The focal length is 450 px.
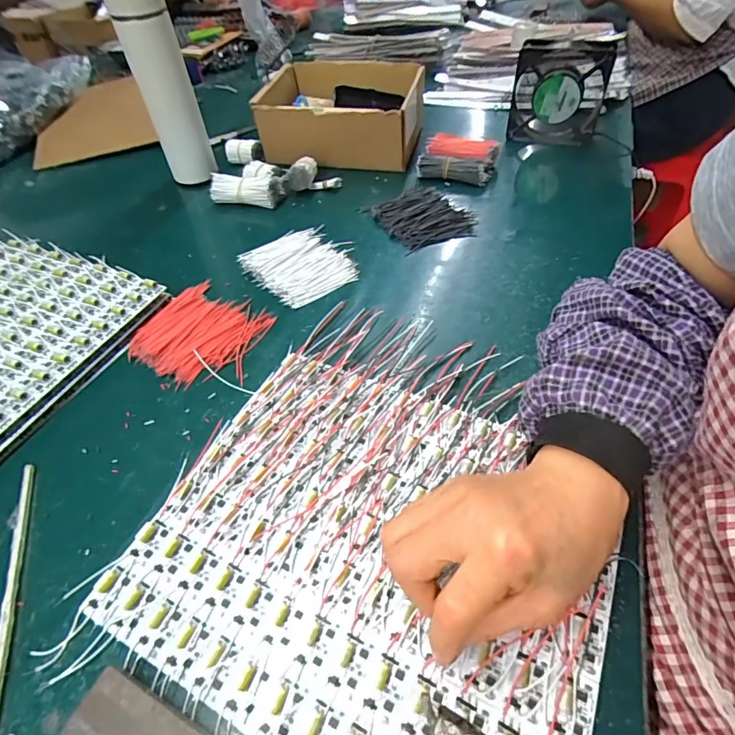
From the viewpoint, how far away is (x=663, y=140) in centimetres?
101.0

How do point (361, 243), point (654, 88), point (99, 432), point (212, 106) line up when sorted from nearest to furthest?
point (99, 432)
point (361, 243)
point (212, 106)
point (654, 88)

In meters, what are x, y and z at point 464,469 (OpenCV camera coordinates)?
(0.069, 0.073, 0.320)

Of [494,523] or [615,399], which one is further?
[615,399]

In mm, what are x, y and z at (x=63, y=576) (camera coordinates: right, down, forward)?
(-201, 138, 295)

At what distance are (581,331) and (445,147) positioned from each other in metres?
0.423

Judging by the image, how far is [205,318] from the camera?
0.454 meters

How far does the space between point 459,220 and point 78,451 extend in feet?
1.501

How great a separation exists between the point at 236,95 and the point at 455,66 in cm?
44.6

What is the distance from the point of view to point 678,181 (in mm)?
1117

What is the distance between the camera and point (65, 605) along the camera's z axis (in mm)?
282

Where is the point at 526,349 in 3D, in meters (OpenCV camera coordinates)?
(0.143, -0.017, 0.402)

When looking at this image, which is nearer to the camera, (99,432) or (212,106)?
(99,432)

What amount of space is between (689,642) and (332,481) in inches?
9.76

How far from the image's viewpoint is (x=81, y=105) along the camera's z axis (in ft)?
2.800

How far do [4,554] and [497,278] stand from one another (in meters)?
0.476

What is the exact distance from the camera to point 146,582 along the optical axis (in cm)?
28.9

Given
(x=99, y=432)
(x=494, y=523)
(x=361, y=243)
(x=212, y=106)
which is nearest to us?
(x=494, y=523)

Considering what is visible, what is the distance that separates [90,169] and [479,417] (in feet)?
2.417

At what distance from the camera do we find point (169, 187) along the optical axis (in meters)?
0.670

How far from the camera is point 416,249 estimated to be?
1.695ft

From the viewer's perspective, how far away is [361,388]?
379mm

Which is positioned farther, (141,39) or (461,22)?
(461,22)
